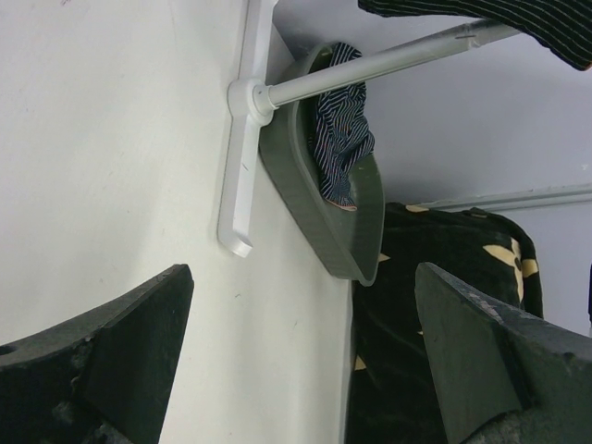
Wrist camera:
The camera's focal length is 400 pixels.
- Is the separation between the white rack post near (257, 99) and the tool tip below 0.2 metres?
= No
